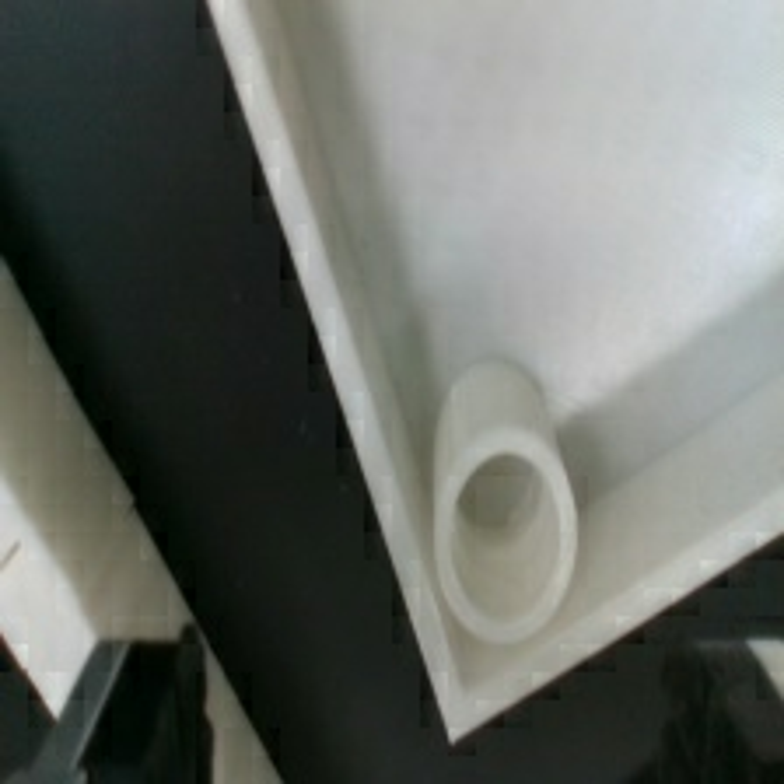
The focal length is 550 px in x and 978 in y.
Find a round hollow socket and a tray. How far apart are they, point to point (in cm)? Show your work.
Round hollow socket: at (509, 533), depth ≈ 14.9 cm
Tray: at (526, 211), depth ≈ 13.7 cm
Offset across the image ≈ 4.7 cm
Depth offset = 14.9 - 13.7 = 1.2 cm
Straight-line distance = √(offset across the image² + depth offset²) = √(4.7² + 1.2²) = 4.9 cm
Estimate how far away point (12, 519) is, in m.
0.13
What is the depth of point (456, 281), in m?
0.14
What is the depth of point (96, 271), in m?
0.15
